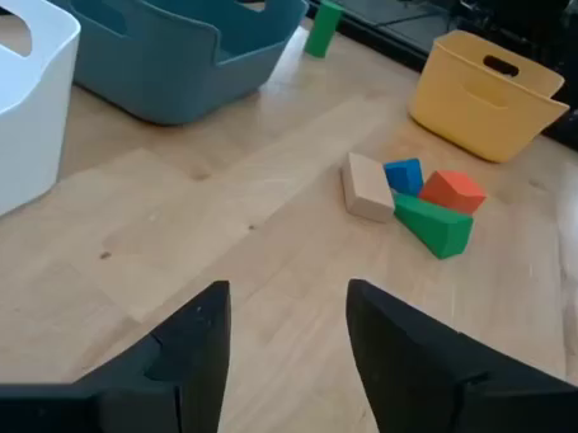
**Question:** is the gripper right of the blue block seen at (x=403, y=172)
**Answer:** no

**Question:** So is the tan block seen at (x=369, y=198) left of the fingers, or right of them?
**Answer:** right

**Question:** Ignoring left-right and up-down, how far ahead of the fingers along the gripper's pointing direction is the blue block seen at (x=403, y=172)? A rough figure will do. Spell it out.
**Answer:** twenty-two centimetres

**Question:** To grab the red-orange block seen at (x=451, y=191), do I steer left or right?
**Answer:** right

